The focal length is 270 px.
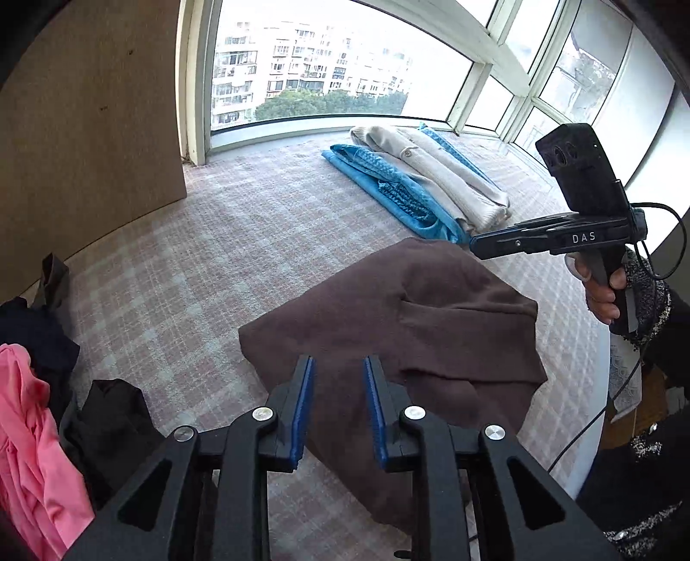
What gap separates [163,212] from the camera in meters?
0.23

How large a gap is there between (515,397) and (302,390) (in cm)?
18.9

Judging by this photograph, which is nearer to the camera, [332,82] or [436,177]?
[436,177]

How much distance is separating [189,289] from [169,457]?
166 millimetres

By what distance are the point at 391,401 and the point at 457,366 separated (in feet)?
0.38

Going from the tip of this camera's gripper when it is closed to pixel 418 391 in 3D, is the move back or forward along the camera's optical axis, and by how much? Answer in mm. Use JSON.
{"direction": "forward", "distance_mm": 32}

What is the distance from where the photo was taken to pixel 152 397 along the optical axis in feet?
0.44

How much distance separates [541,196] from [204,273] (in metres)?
1.02

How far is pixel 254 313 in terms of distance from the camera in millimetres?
196

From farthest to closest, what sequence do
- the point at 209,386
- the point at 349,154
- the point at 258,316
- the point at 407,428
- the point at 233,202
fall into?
the point at 349,154 → the point at 233,202 → the point at 258,316 → the point at 209,386 → the point at 407,428

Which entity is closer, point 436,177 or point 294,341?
point 294,341

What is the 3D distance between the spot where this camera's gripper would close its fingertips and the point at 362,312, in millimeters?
57

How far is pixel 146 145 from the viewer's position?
7.05 inches

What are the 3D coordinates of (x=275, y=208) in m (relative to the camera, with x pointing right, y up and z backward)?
(-0.070, 0.088, -0.270)

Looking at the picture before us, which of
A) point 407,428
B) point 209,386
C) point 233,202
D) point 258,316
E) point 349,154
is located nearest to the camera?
point 407,428

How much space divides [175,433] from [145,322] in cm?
14.5

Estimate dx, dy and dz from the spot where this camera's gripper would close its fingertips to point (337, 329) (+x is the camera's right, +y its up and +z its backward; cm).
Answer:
(-0.2, 0.9, -4.2)

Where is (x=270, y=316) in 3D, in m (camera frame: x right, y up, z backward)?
(-0.046, -0.017, -0.169)

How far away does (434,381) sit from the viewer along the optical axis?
0.548 feet

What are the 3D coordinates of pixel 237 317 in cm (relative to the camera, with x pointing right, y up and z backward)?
(-7.8, -2.0, -19.0)

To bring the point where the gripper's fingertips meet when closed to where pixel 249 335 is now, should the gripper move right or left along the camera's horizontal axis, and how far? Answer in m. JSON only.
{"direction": "left", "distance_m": 0.059}

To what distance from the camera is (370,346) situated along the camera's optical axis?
0.557ft

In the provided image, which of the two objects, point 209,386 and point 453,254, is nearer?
point 209,386

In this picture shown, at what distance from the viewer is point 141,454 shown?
99mm

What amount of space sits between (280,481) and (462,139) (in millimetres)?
1011

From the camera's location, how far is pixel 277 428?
0.231 feet

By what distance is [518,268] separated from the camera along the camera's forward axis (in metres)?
0.37
